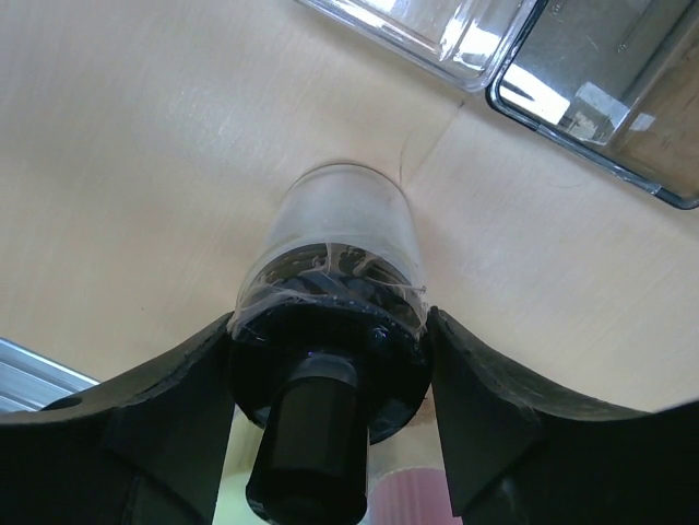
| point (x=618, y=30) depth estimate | 17 cm. |
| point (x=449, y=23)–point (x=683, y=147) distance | 12 cm. |
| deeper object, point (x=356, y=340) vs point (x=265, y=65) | Point (x=265, y=65). |
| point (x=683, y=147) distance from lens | 19 cm. |
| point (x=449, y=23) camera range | 17 cm. |
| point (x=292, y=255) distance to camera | 12 cm. |
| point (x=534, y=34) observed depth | 17 cm. |
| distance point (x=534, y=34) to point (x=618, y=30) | 3 cm. |
